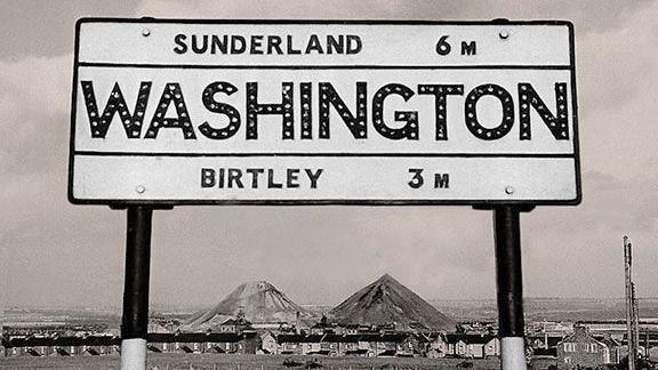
What's the range from the camera to the white sign board @ column 323, row 114?
[A] 7 feet [B] 12 feet
[B] 12 feet
what length is the white sign board @ column 323, row 114
[A] 10 feet [B] 5 feet
[B] 5 feet
how long is the sign frame @ column 332, row 200 actually, not in the image
[A] 3 feet [B] 9 feet [C] 17 feet [D] 5 feet
[D] 5 feet
